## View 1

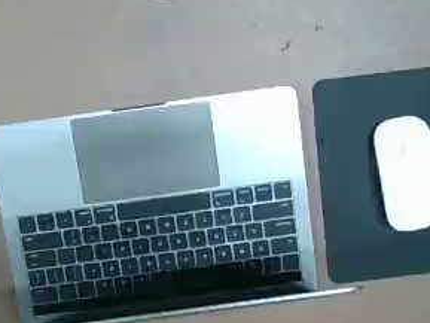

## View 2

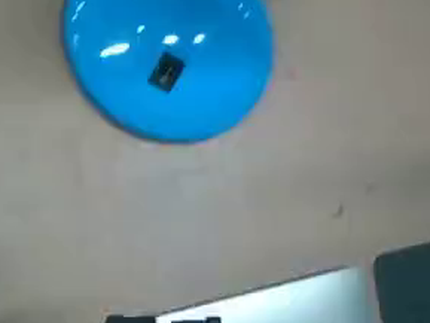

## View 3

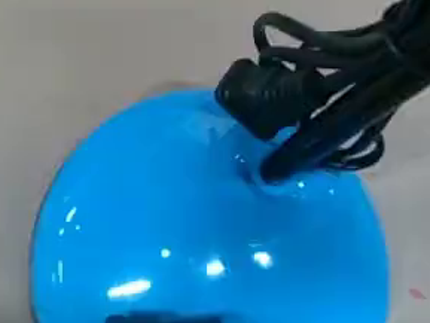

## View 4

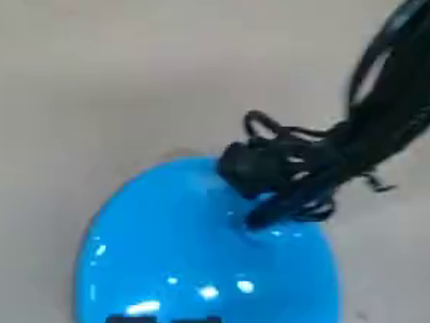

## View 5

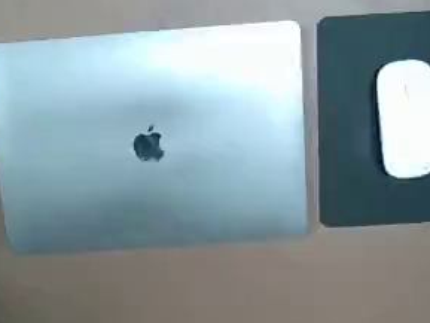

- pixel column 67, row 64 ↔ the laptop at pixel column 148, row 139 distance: 0.10 m
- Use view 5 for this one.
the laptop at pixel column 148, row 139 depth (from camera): 0.56 m
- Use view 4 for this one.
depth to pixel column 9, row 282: 0.27 m
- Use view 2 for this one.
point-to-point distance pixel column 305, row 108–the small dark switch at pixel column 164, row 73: 0.12 m
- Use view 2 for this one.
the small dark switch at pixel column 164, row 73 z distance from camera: 0.34 m
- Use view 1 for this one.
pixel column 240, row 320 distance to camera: 0.59 m
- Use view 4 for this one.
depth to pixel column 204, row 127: 0.33 m
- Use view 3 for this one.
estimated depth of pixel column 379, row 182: 0.26 m
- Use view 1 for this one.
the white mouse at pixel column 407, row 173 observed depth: 0.56 m
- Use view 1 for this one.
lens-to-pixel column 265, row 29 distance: 0.56 m
